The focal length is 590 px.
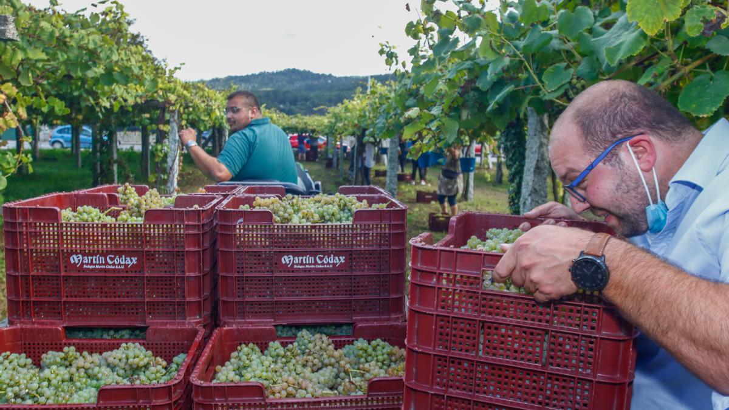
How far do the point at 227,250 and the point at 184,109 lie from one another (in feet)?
39.5

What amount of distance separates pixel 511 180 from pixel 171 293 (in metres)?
6.09

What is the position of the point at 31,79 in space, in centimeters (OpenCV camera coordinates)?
(-304, -114, 539)

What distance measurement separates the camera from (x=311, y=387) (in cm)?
250

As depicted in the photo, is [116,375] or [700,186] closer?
[700,186]

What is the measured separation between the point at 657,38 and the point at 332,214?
1693mm

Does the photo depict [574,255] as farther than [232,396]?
No

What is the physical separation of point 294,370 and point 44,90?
6149 mm

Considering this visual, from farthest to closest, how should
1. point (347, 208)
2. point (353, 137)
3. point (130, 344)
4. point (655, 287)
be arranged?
point (353, 137), point (347, 208), point (130, 344), point (655, 287)

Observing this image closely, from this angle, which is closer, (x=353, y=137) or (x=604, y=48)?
(x=604, y=48)

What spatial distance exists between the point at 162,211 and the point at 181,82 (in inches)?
457

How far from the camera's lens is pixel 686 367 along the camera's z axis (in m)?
1.52

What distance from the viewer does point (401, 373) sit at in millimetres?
2609

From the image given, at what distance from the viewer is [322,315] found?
297 centimetres

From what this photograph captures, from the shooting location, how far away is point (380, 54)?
5.97 metres

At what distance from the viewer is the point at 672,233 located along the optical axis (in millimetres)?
1905

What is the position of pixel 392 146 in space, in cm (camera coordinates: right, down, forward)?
(64, -135, 1358)

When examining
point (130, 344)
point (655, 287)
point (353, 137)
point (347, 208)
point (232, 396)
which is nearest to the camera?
point (655, 287)

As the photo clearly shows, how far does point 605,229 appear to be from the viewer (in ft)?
8.52

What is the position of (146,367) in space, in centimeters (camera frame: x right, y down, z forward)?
(-100, 75, 271)

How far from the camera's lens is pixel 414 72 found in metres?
4.20

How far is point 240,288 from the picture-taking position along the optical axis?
2.88m

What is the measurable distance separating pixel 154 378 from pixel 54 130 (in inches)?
1726
